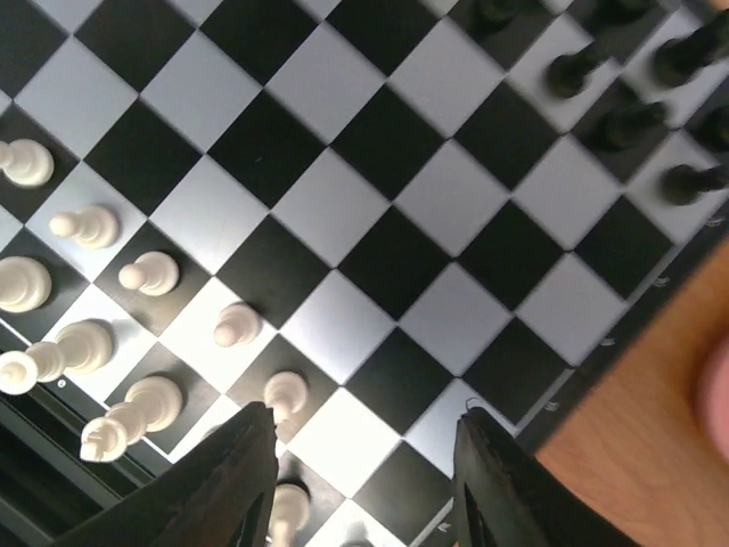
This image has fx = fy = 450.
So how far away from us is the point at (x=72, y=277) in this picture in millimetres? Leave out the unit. 162
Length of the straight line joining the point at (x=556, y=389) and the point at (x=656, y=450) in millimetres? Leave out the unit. 66
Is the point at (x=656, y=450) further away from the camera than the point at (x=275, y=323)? Yes.
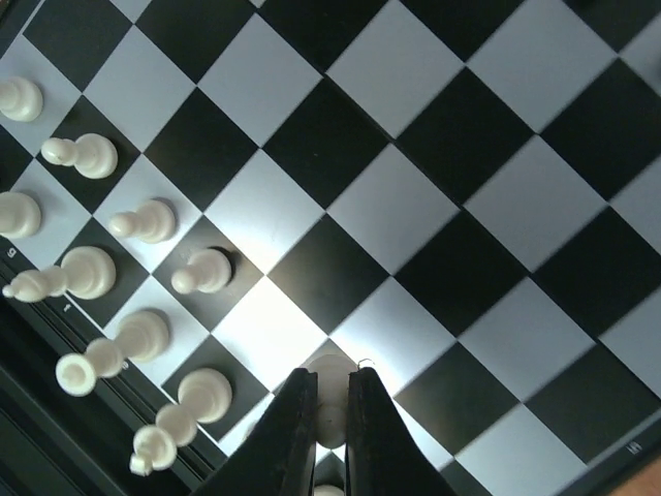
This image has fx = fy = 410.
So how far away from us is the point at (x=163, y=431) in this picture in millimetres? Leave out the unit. 118
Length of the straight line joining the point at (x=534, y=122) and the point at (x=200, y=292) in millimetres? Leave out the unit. 127
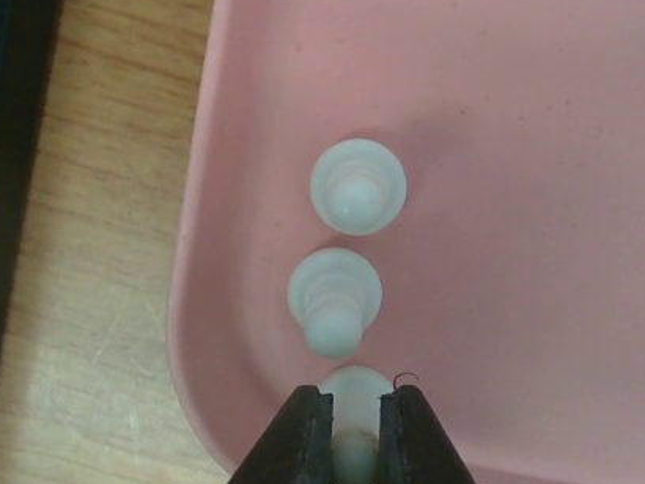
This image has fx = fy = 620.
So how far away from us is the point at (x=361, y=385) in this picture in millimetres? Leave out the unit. 106
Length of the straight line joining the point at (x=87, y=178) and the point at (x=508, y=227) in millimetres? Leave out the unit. 74
